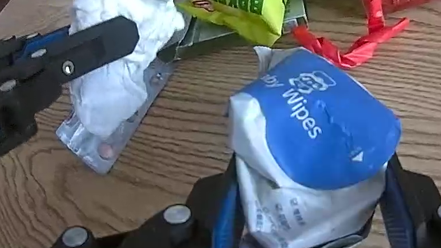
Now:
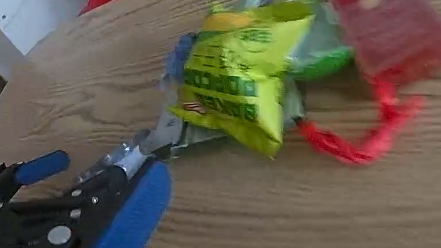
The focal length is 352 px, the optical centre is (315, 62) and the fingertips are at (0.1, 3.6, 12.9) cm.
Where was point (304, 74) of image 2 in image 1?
out of view
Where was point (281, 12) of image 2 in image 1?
out of view
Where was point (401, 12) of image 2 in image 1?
out of view
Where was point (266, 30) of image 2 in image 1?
out of view
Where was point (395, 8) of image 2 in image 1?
out of view
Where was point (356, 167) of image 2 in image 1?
[340, 70]
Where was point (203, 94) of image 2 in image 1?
out of view
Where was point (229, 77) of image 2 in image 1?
out of view
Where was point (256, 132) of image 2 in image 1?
[258, 25]
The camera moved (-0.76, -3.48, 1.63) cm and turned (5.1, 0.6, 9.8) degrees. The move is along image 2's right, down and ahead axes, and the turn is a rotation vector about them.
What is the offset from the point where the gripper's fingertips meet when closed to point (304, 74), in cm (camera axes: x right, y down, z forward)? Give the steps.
Same point in image 1: out of view, so can't triangulate
Depth by eye ≈ 20.6 cm
Right of the camera = (x - centre x) · depth / focal length = (304 - 315) · 20.6 / 352 = -0.6 cm
Down from the camera = (y - centre y) · depth / focal length = (74 - 62) · 20.6 / 352 = 0.7 cm
From the fingertips = (right, down, depth) - fingertips = (-0.6, 0.7, 20.6) - (0.1, 3.6, 12.9) = (-0.7, -2.9, 7.7) cm
Between the fingers? no
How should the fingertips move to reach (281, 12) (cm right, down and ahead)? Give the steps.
Same point in image 1: out of view, so can't triangulate
Depth by eye ≈ 19.9 cm
Right of the camera = (x - centre x) · depth / focal length = (281 - 315) · 19.9 / 352 = -1.9 cm
Down from the camera = (y - centre y) · depth / focal length = (12 - 62) · 19.9 / 352 = -2.8 cm
From the fingertips = (right, down, depth) - fingertips = (-1.9, -2.8, 19.9) - (0.1, 3.6, 12.9) = (-2.0, -6.4, 7.0) cm
Between the fingers? no
